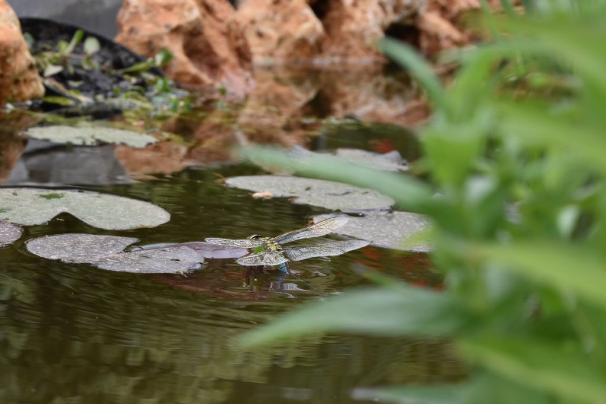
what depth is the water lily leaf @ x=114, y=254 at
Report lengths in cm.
65.3cm.
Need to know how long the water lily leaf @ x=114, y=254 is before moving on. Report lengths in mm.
102mm.
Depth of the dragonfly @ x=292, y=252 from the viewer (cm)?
66.7cm.
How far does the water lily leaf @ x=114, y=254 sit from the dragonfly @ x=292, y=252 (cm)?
10.4cm.
